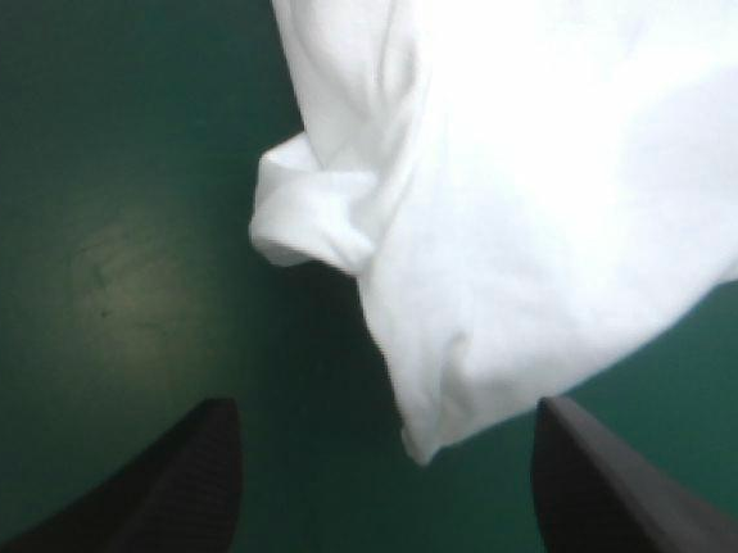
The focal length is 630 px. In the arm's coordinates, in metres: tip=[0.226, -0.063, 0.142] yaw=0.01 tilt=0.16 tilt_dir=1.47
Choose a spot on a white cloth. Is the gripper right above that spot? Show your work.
White cloth: pixel (535, 176)
Going straight down, the gripper lands at: (392, 412)
Gap right in the image ~ 0.034 m
Gap up in the image ~ 0.047 m
Image right, in the arm's axes = (cos(yaw), sin(yaw)) = (cos(0.01), sin(0.01)) = (1.000, 0.010)
Image up, in the arm's axes = (-sin(yaw), cos(yaw)) = (-0.010, 1.000)
Move = gap right * image right + gap up * image up = 0.034 * (1.000, 0.010) + 0.047 * (-0.010, 1.000) = (0.034, 0.047) m
Target = tip + move = (0.226, -0.063) + (0.034, 0.047) = (0.260, -0.016) m
Length of the move = sqrt(0.034**2 + 0.047**2) = 0.058 m
Lined up (within 0.02 m)? 0.058 >= 0.02, so no
